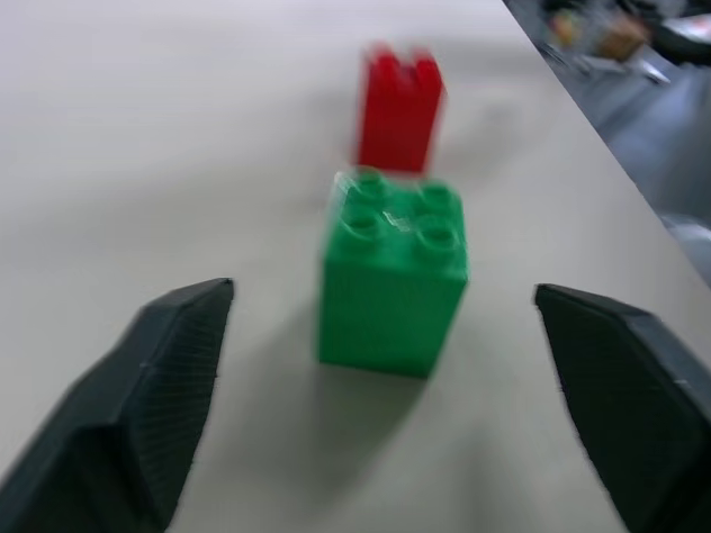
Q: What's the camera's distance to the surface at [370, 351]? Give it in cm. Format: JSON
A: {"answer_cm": 12.2}
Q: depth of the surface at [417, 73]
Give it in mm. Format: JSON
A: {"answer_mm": 179}
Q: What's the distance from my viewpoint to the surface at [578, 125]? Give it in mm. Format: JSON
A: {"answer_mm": 272}
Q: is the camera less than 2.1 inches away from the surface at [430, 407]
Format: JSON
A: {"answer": false}
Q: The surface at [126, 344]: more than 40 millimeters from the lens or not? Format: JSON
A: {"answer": true}
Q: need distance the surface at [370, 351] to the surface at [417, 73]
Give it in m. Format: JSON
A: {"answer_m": 0.118}
